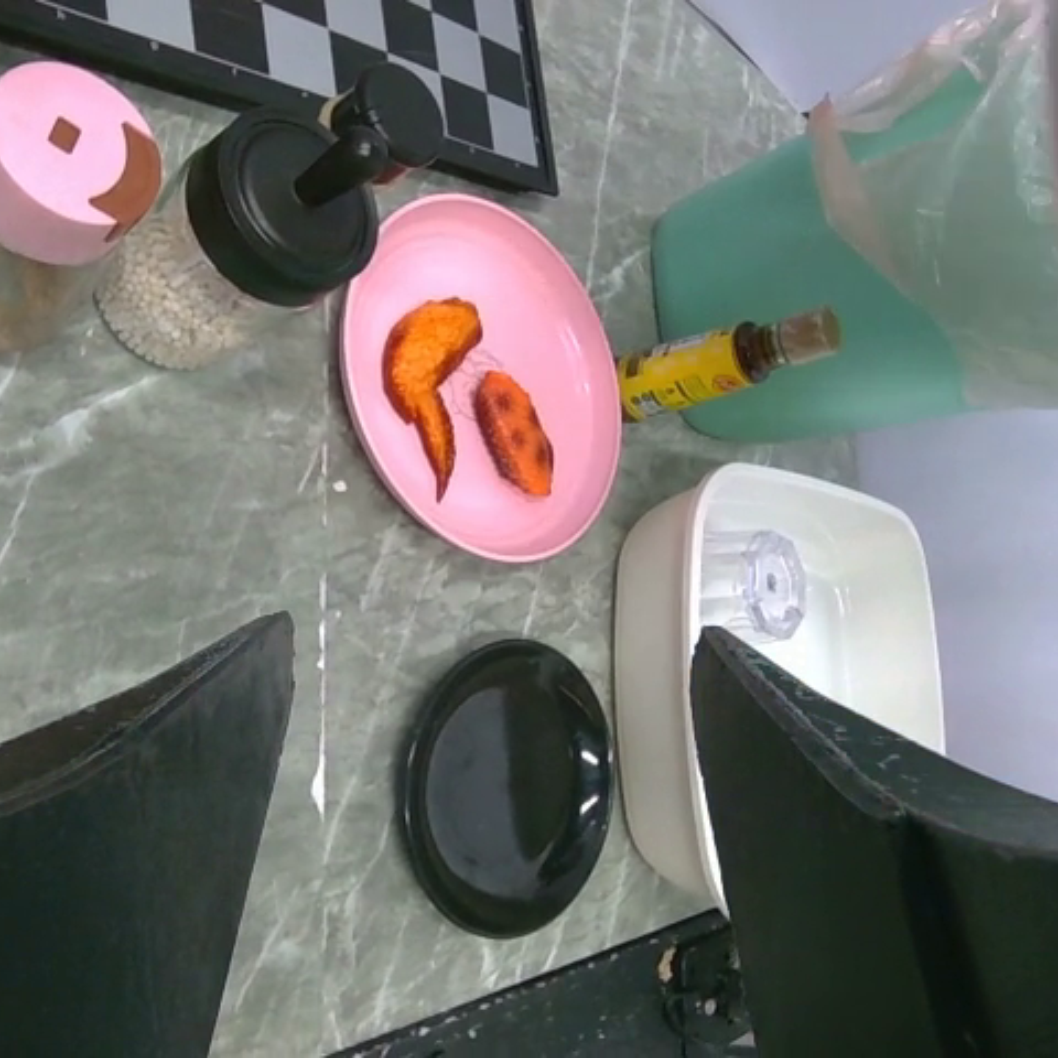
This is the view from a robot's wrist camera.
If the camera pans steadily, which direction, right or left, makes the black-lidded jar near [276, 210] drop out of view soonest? right
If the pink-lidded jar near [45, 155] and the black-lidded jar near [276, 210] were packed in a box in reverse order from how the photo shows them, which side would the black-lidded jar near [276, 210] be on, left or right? left
